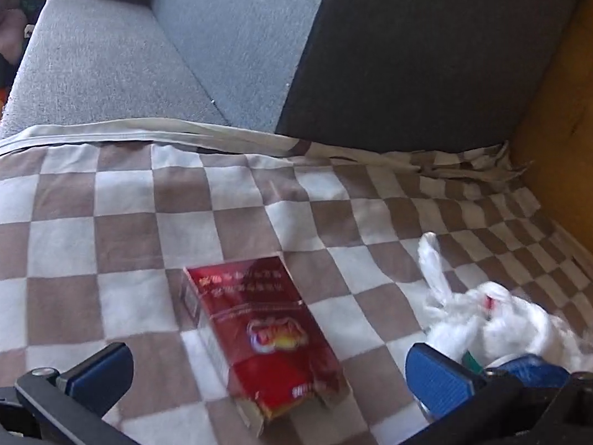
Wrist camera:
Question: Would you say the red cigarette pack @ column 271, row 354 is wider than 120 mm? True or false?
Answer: false

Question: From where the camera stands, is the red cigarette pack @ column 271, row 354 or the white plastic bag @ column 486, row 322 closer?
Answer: the red cigarette pack

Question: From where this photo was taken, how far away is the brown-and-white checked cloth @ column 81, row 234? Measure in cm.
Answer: 21.2 cm

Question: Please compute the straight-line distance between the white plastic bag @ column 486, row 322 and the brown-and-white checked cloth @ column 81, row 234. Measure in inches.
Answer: 9.2 in

